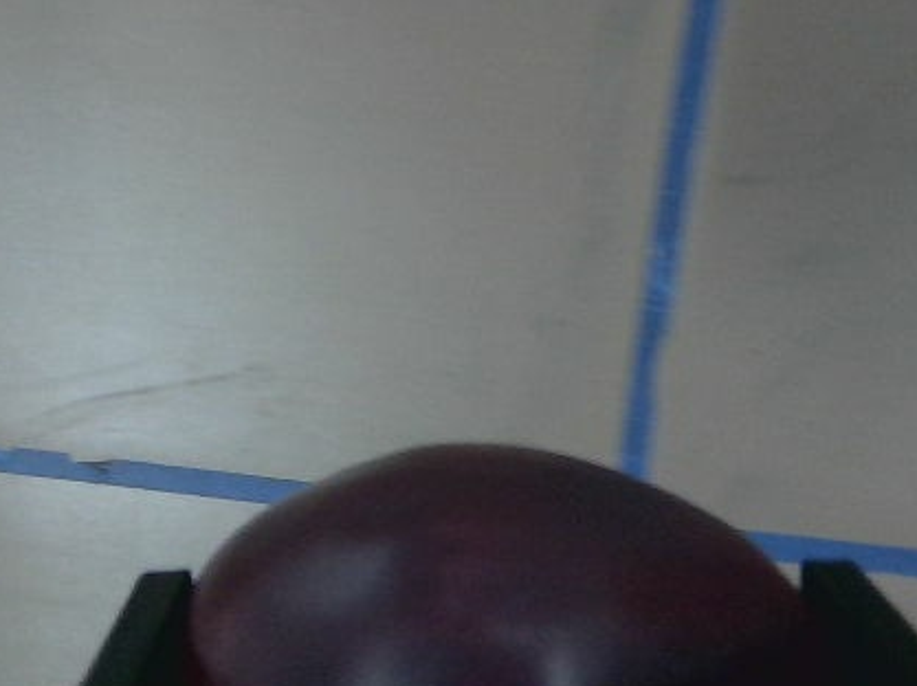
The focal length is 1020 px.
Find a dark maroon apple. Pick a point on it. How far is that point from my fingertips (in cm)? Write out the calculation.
Where the fingertips would meet: at (490, 592), depth ≈ 16.0 cm
Dark maroon apple: at (458, 596), depth ≈ 13.2 cm
Forward = object depth - fingertip depth = 13.2 - 16.0 = -2.8 cm
Right of the fingertips ≈ -0.6 cm
Down from the fingertips ≈ -1.0 cm
Straight-line distance = sqrt(forward^2 + right^2 + down^2) = sqrt((-2.8)^2 + (-0.6)^2 + (-1.0)^2) = 3.0 cm
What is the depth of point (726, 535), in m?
0.143
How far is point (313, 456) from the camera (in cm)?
35.6
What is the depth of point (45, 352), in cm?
35.7
